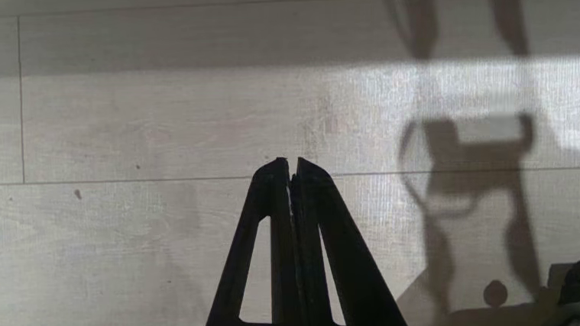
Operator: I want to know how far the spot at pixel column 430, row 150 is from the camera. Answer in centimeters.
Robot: 56.5 cm
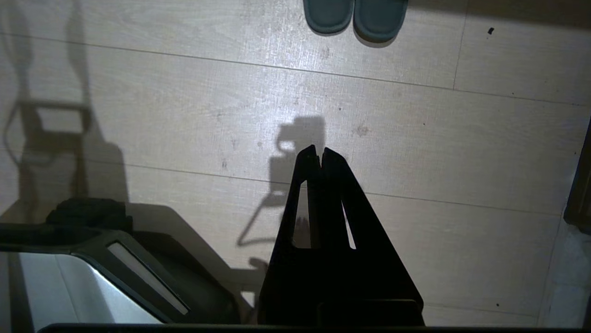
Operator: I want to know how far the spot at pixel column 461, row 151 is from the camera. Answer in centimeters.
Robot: 52.3 cm
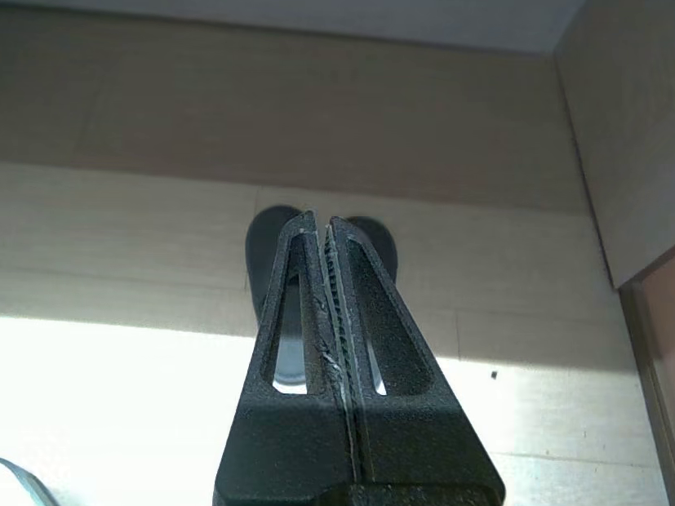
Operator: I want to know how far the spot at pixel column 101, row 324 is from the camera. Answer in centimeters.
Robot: 70.1 cm
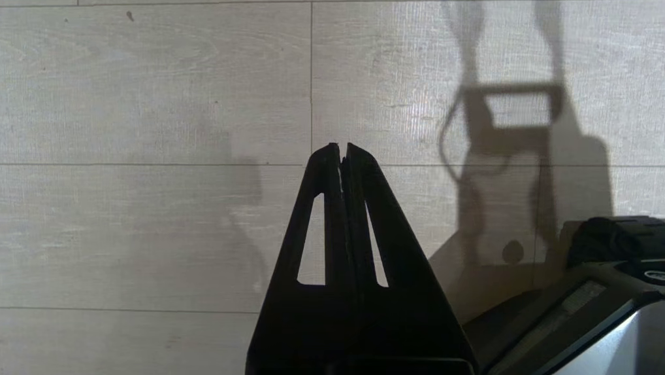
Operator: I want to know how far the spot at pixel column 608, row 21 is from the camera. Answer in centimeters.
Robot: 51.0 cm
